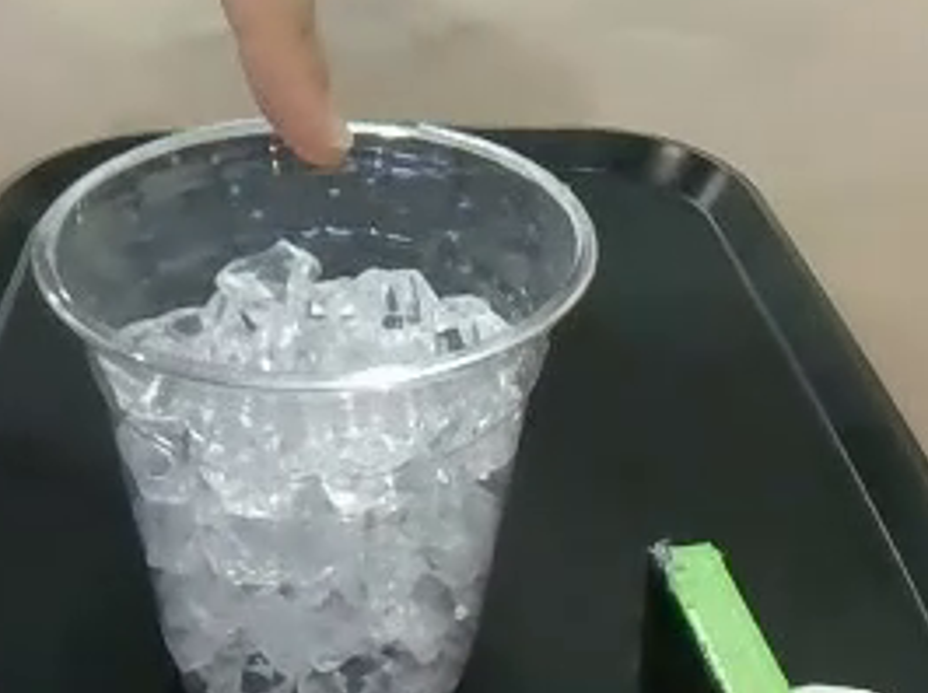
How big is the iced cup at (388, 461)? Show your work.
True size ≈ 10.5 cm
Edge pixels: (274, 144), (463, 667)
Size in pixels = √((463 - 274)² + (667 - 144)²) = 556 px
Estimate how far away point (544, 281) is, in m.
0.214
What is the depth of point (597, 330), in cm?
37.1
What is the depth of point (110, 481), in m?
0.312
